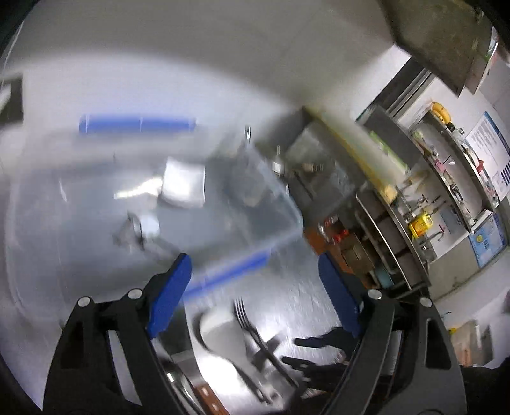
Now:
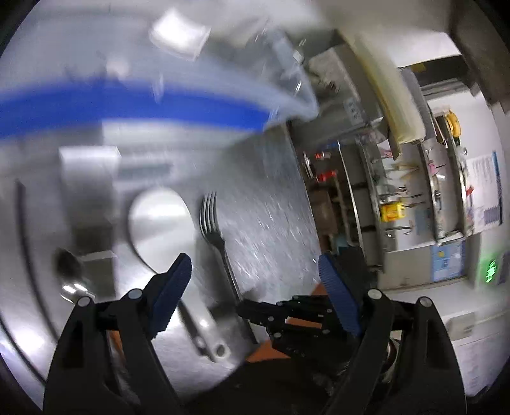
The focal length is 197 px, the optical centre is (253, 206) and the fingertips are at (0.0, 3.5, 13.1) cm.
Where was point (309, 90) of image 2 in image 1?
[293, 207]
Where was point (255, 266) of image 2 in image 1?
[291, 337]
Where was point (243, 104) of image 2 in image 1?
[249, 262]
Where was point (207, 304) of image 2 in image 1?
[258, 368]
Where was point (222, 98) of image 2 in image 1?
[236, 269]
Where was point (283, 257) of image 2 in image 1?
[312, 323]
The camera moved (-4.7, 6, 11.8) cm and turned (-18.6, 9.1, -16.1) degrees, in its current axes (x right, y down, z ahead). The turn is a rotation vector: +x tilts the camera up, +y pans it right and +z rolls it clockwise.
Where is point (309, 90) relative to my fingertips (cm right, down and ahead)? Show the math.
In image 1: (293, 207)
Lens distortion: too large to triangulate
Estimated depth ≈ 22.9 cm
Right of the camera ≈ 7.7 cm
Down from the camera ≈ -15.8 cm
From the fingertips = (right, down, depth) - fingertips = (7.7, -15.8, 22.9) - (0.0, 3.5, 13.1) = (7.7, -19.3, 9.8) cm
Would closing now pinch that exact spot? no
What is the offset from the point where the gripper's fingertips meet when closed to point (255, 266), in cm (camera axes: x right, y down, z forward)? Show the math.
In image 1: (291, 337)
Lens distortion: noticeable, but triangulation still works here
Without the rotation = (291, 337) rotated by (18.6, -9.1, 16.1) degrees = (232, 259)
Parallax in x = 232 - 255 = -23 px
Pixels from centre = 232 - 253 = -21 px
Depth = (focal length × move right - pixels from centre × move ahead) / parallax = (197 × (-4.7) - (-21) × 11.8) / (-23) = (-925.9 - (-247.8)) / (-23) = -678.1 / (-23) = 29.5 cm
Right of the camera ≈ 0.4 cm
Down from the camera ≈ 9.3 cm
From the fingertips = (right, down, depth) - fingertips = (0.4, 9.3, 29.5) - (0.0, 3.5, 13.1) = (0.4, 5.8, 16.4) cm
Would closing now pinch that exact spot? no
